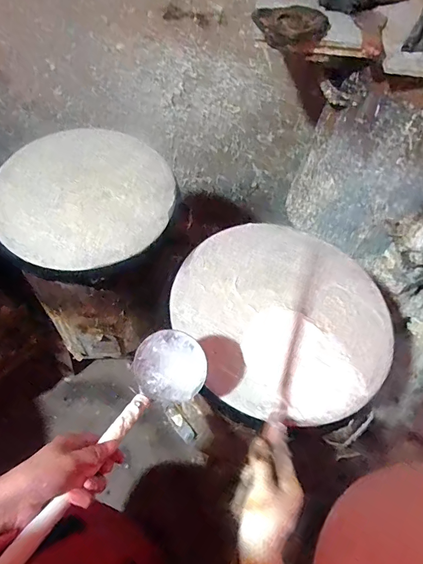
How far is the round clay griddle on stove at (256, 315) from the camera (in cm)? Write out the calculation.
Edges: (171, 325), (392, 325)
Actual size: about 38.1 cm
Size in the image = 392 - 171 = 221 px
Focal length: about 390 px
Distance = focal length * actual size / size in the image = 390 * 38.1 / 221 = 67.2 cm
